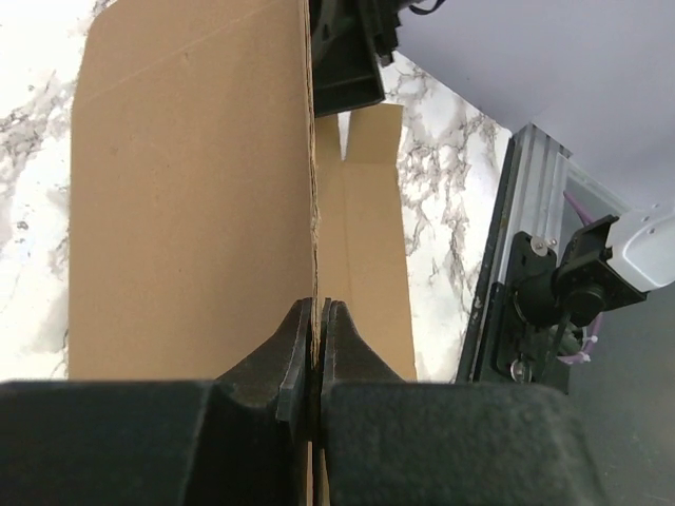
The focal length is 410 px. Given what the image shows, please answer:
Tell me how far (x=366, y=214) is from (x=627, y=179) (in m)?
0.535

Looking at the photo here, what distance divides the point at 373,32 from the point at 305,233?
167mm

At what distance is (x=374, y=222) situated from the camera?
1.249 ft

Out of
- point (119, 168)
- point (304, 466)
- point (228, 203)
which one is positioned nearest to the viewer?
point (304, 466)

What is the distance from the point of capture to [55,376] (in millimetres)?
298

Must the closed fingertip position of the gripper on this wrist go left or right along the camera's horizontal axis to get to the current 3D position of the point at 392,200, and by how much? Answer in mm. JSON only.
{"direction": "right", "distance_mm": 56}

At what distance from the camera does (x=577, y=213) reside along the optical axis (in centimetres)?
63.0

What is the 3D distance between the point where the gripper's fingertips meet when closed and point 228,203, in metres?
0.062

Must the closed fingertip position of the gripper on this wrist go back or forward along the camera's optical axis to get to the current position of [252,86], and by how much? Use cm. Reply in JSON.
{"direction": "forward", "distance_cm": 2.3}

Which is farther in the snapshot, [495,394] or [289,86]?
[289,86]

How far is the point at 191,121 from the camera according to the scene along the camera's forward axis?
18.5 centimetres

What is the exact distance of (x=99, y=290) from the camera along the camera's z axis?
200 mm

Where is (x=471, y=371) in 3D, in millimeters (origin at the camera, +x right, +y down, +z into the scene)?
(144, 125, 454)

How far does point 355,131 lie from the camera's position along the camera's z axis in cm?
37.9

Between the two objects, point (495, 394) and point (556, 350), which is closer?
point (495, 394)

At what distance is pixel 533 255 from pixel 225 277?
1.593ft

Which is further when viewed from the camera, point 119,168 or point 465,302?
point 465,302

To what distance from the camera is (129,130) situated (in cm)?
20.0

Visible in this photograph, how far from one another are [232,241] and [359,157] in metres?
0.237

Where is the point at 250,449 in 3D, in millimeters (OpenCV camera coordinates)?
(-11, 24, 51)

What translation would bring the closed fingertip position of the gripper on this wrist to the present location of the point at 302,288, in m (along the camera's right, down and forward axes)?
(-0.007, -0.008, 0.002)

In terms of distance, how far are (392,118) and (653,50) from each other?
14.88 inches

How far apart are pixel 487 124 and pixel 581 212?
19.9cm

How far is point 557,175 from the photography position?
0.638 meters

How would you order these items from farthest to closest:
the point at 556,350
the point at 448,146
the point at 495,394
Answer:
the point at 448,146
the point at 556,350
the point at 495,394

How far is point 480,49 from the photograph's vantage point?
57.7cm

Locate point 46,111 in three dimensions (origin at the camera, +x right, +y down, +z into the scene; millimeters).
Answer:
(-258, -129, 358)
